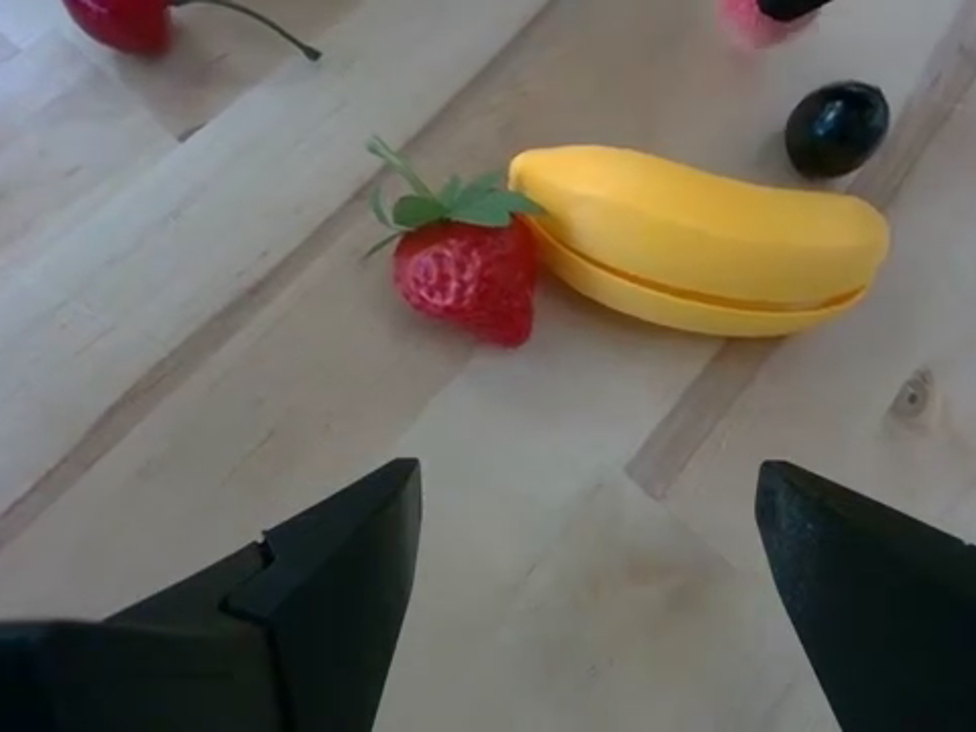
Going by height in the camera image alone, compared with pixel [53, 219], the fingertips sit lower.
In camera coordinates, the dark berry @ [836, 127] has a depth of 167 millimeters.
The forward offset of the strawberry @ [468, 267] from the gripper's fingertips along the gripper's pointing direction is 36 millimeters.
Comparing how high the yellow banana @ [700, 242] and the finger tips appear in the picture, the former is higher.
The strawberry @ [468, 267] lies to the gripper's left.
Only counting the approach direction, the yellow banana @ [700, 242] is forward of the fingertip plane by 44 millimeters.
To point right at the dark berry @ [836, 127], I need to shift 67 millimeters right and 57 millimeters up.
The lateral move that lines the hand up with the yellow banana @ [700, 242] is 25 millimeters right.
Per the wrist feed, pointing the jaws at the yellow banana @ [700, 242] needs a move up.
